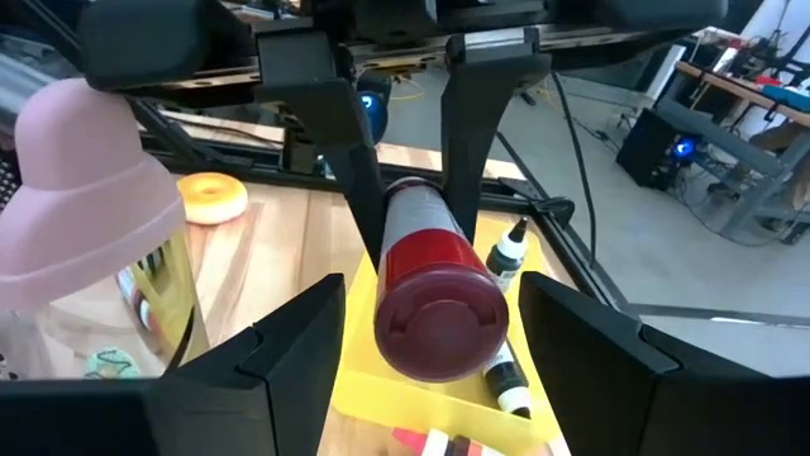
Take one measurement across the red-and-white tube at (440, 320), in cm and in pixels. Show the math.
Real size ≈ 5.0 cm
Endpoints: (436, 380), (450, 212)
Size in pixels = √((450 − 436)² + (380 − 212)²) = 169 px
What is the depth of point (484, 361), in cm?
10.5
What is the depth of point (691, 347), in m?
0.066
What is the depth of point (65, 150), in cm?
12.3
